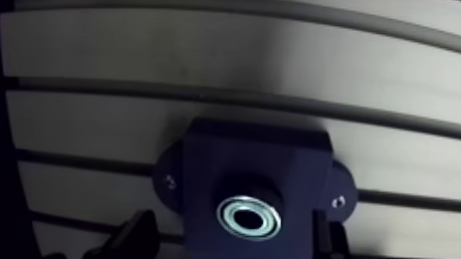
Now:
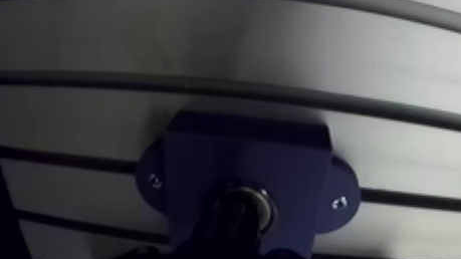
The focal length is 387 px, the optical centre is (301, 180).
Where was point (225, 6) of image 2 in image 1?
[239, 24]
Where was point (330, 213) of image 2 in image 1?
[330, 211]
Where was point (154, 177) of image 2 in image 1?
[169, 178]
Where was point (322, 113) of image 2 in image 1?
[323, 121]
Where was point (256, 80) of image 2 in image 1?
[265, 91]
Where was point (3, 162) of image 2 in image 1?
[21, 164]
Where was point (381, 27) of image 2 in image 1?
[376, 44]
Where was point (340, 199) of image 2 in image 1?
[339, 198]
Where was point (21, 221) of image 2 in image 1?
[35, 222]
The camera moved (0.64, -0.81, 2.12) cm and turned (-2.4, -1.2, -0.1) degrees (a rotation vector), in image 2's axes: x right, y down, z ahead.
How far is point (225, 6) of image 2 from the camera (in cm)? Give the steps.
Match in image 1: (239, 24)
Lens distortion: too large to triangulate
Depth by eye ≈ 15.5 cm
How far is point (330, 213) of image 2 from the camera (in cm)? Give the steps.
Match in image 1: (330, 211)
Lens distortion: small
With the camera's turn undone = (330, 211) rotated by (2.4, 1.2, 0.1) degrees = (338, 195)
Disparity in y = 195 - 213 = -18 px
Pixels from centre = 195 - 180 = 15 px
Depth = (focal length * move down - pixels from centre * move ahead) / disparity = (387 * (-0.81) - 15 * 2.12) / (-18) = (-313.47 - 31.8) / (-18) = -345.27 / (-18) = 19.2 cm
